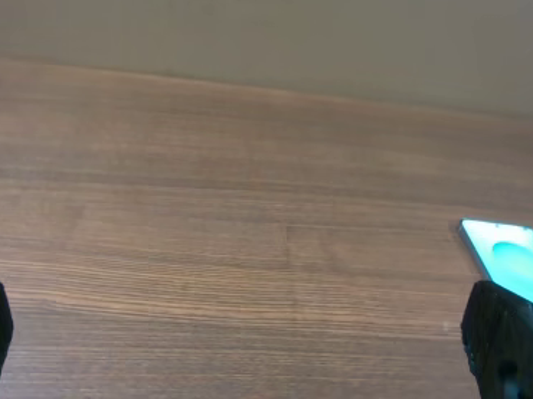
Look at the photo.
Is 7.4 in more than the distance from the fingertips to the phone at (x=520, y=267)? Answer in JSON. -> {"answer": false}
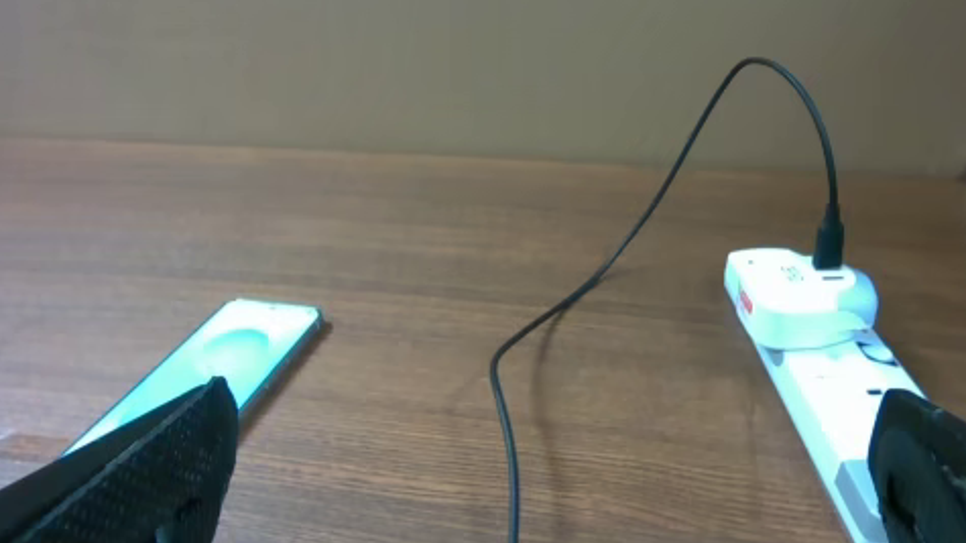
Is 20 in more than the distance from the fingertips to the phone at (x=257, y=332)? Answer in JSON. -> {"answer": true}
